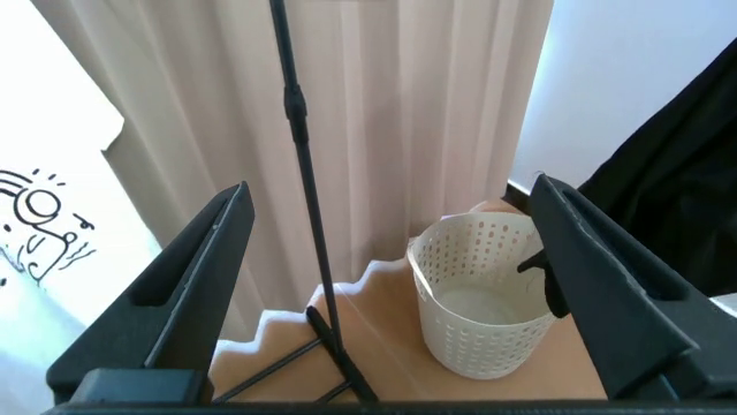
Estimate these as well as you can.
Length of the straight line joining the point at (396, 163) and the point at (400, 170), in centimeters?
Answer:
2.8 centimeters.
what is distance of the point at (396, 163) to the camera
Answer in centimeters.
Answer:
110.7 centimeters.
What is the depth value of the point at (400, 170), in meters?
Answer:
1.125 meters.
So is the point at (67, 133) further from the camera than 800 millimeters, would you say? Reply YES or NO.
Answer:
NO.
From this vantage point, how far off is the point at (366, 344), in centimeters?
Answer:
117.9 centimeters.
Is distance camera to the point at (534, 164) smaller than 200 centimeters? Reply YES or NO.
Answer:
YES.
